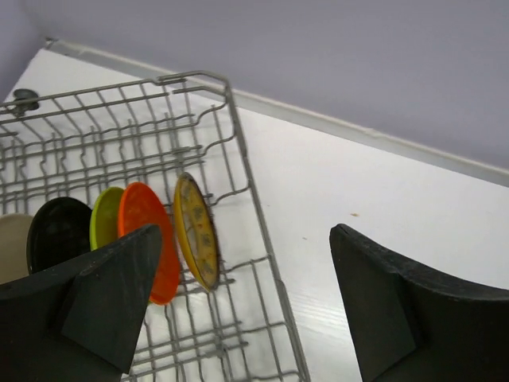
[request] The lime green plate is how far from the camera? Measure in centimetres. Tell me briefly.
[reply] 32.6 centimetres or so.
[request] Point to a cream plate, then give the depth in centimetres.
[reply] (x=10, y=243), 34.2 centimetres
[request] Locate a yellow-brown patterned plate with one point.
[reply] (x=197, y=231)
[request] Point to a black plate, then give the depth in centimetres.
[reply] (x=57, y=232), 33.5 centimetres
